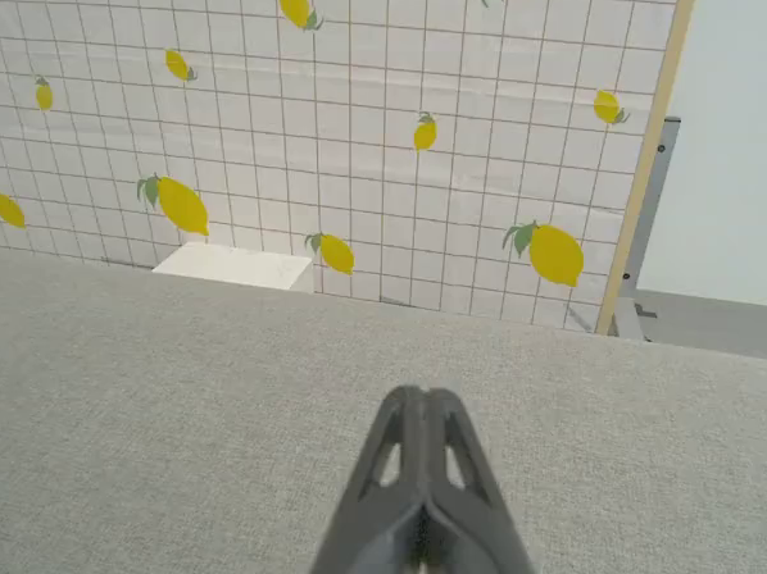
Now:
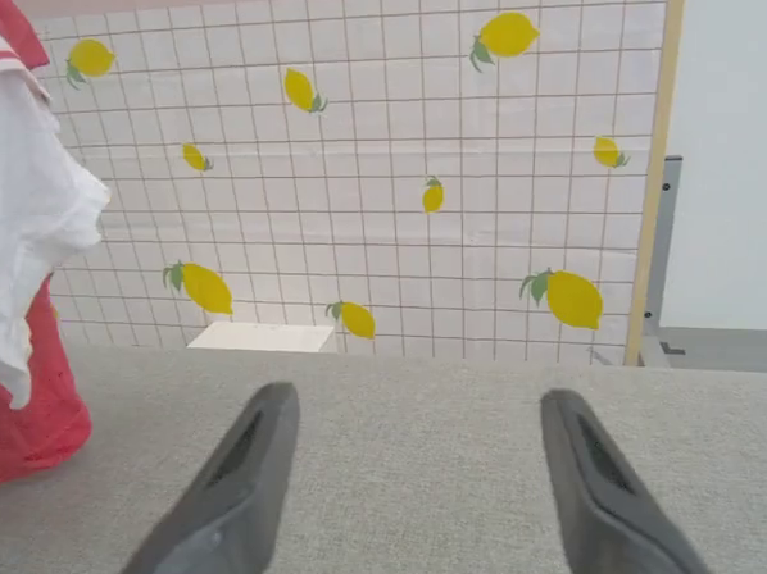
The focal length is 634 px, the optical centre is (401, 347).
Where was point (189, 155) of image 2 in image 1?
[172, 62]
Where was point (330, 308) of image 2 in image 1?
[309, 238]
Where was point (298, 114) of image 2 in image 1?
[291, 30]
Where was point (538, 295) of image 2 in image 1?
[520, 247]
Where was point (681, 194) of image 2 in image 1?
[675, 157]
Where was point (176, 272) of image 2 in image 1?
[151, 185]
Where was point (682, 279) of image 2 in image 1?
[665, 244]
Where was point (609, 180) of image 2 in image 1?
[606, 136]
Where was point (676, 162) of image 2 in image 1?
[674, 124]
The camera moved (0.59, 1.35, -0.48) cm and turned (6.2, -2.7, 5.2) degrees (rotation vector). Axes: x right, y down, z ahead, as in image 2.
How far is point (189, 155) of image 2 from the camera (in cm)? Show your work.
Same point in image 1: (172, 62)
Lens distortion: small
With the camera's turn undone = (172, 62) rotated by (-6.2, 2.7, -5.2) degrees = (193, 164)
Disparity in y = 164 - 155 = 9 px, too small to triangulate
Estimated depth ≈ 94.9 cm
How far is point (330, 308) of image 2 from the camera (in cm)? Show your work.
Same point in image 1: (309, 238)
Lens distortion: small
With the camera's turn undone = (309, 238) rotated by (-6.2, 2.7, -5.2) degrees = (334, 315)
Disparity in y = 315 - 308 = 7 px, too small to triangulate
Estimated depth ≈ 102.4 cm
